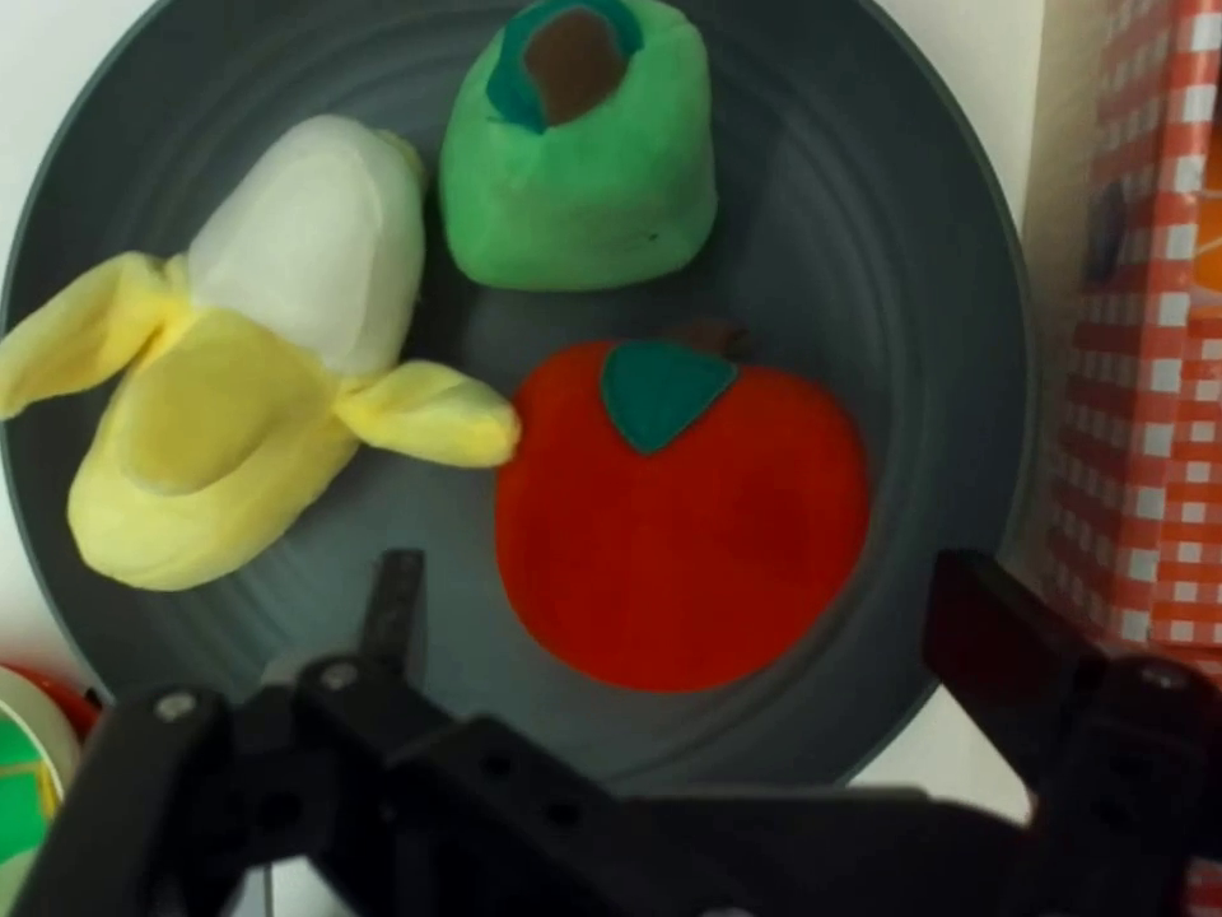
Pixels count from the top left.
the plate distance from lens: 9.4in
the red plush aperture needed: 3.1in
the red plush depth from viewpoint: 7.3in
